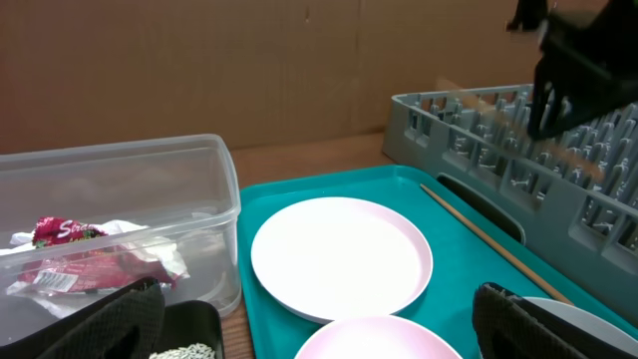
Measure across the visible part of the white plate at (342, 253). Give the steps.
True size ≈ 18.4 cm
Edges: (255, 269), (427, 246)
Size in the image = √((427 - 255)² + (269 - 246)²) = 174 px
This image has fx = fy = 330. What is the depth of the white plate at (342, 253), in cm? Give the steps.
Distance from the camera = focal length × true size / size in the image = 330 × 18.4 / 174 = 34.9 cm
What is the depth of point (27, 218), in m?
0.36
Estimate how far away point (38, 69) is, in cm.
45.6
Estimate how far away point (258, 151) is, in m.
0.60
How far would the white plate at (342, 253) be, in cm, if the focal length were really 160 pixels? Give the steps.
Distance from the camera = focal length × true size / size in the image = 160 × 18.4 / 174 = 16.9 cm
